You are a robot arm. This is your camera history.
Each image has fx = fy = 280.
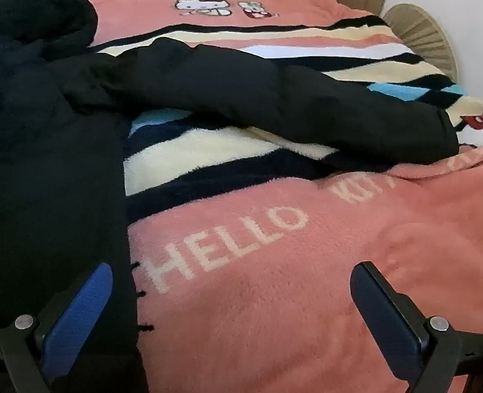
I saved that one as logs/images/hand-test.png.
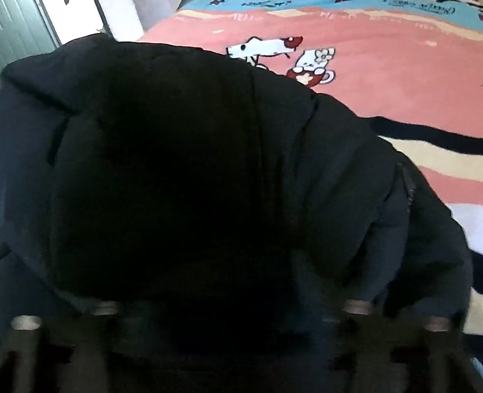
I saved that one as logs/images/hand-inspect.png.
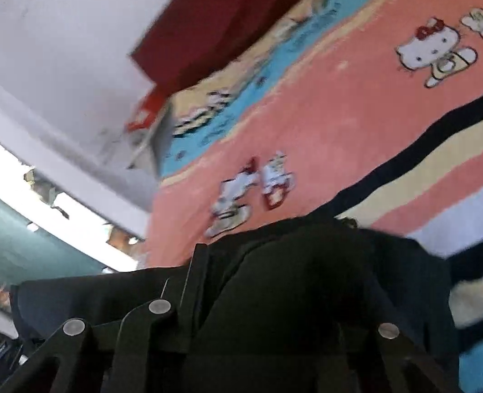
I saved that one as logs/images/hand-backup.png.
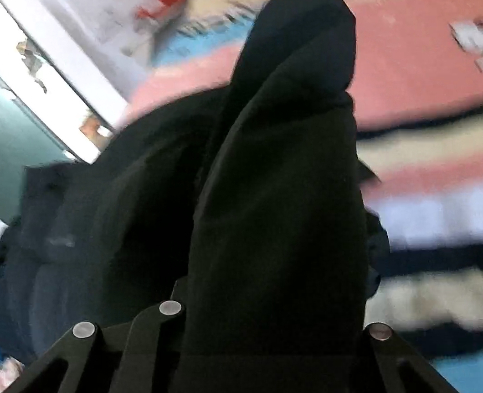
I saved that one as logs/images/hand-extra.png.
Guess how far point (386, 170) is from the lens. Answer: I'd estimate 9.9 in.
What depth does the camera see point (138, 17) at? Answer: Close to 49.7 in.
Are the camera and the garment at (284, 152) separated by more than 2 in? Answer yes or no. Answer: yes
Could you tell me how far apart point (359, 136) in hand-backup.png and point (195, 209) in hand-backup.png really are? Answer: About 19.5 in apart.
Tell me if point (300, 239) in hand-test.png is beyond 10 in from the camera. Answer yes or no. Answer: no
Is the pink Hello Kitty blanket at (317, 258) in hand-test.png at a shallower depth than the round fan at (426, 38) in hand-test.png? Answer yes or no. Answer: yes
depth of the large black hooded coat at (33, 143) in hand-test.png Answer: Approximately 8.4 in.
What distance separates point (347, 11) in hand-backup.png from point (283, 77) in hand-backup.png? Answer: Looks like 12.5 in.
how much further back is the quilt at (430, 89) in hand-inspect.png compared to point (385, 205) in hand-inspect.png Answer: 9.2 in behind.
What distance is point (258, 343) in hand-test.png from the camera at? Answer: I'd estimate 5.3 in.
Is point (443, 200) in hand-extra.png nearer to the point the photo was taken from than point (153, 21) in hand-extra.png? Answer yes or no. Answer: yes
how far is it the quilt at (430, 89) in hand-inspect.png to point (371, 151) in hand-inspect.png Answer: Looks like 14.1 in.
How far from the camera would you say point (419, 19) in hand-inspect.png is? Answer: Maybe 22.0 in.
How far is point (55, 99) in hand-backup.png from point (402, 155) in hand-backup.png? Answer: Roughly 65.6 in in a straight line.
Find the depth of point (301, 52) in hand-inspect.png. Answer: It's about 19.1 in away.
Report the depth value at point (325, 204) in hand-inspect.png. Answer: Estimated at 4.9 in.
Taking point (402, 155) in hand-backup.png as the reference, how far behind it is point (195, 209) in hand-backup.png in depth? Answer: Point (195, 209) in hand-backup.png is 17.2 in farther back.
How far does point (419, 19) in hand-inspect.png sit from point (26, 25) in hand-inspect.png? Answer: It's about 88.5 in.
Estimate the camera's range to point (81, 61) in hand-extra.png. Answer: 44.0 in.
